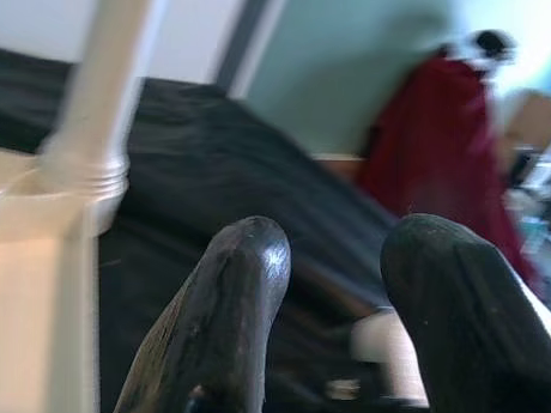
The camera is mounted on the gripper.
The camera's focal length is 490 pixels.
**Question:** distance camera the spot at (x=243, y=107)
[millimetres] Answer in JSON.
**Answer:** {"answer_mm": 770}

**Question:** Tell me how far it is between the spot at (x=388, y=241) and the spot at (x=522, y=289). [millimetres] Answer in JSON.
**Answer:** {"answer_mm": 34}

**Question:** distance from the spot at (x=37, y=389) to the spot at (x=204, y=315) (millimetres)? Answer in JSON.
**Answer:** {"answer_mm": 168}

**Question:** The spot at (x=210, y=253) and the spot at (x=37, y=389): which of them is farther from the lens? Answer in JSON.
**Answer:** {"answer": "spot at (x=37, y=389)"}

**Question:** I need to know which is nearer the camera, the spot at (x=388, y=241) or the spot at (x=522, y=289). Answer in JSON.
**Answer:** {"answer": "spot at (x=522, y=289)"}

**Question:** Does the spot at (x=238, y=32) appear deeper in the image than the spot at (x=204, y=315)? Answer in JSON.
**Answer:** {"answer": true}

